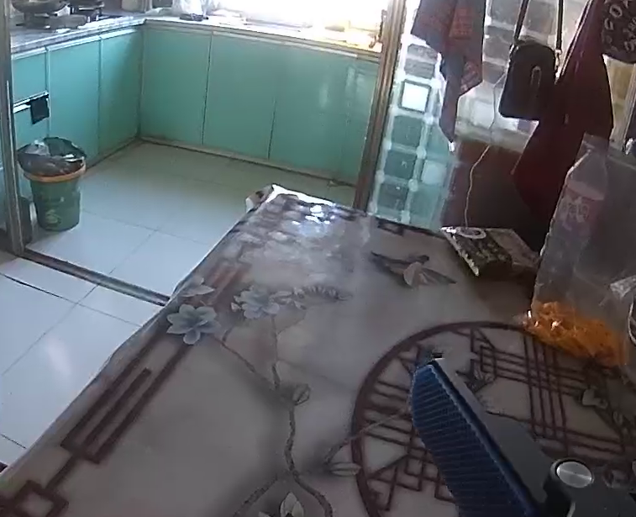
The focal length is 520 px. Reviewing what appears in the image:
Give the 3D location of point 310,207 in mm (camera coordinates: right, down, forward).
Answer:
(-12, -84, 856)

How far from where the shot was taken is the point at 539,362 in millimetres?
608

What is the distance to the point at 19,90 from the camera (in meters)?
1.809

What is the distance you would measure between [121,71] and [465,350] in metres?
2.566

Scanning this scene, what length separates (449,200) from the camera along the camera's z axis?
1360 mm

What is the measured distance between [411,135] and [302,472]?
104.3 centimetres

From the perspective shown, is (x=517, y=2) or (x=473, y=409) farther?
(x=517, y=2)

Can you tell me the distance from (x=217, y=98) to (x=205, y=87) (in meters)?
0.093

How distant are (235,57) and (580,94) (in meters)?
2.070

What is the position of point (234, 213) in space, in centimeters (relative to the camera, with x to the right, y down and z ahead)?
(-38.6, -21.1, 238.1)

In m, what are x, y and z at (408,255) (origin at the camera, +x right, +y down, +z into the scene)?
(0.139, -0.003, 0.779)

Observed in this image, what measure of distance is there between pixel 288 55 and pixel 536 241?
1.830m

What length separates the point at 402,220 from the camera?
1.431 metres

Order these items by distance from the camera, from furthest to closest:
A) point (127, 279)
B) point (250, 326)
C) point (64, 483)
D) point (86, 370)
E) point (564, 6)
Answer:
point (127, 279)
point (86, 370)
point (564, 6)
point (250, 326)
point (64, 483)

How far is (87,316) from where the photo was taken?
158.9 centimetres

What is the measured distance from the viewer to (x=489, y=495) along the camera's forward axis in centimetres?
8.3

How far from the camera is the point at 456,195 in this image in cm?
133.9

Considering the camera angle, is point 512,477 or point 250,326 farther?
point 250,326

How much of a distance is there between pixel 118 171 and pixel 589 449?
2571 millimetres

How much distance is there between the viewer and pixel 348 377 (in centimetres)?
53.5

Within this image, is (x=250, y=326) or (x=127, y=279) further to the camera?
(x=127, y=279)

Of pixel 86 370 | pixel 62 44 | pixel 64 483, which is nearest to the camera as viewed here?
pixel 64 483

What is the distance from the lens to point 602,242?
62.6cm
